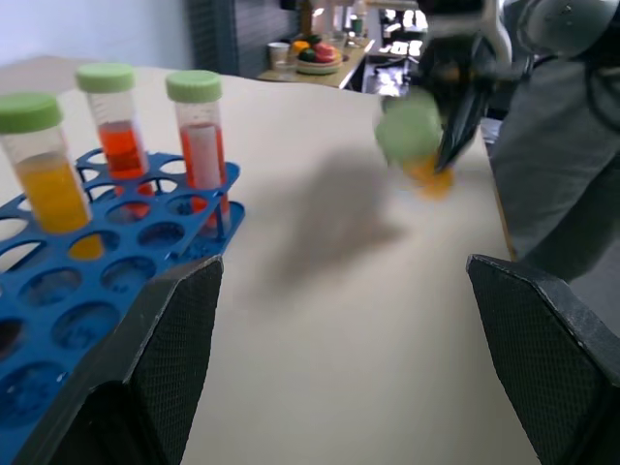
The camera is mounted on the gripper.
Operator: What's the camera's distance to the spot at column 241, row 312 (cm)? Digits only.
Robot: 24.3
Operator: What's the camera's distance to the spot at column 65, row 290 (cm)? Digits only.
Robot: 19.9
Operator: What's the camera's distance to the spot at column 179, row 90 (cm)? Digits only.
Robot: 23.1
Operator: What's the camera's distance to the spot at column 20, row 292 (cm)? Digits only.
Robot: 18.2
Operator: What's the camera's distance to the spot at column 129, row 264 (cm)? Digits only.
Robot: 21.0
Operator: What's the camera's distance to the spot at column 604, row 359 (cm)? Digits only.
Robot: 5.8
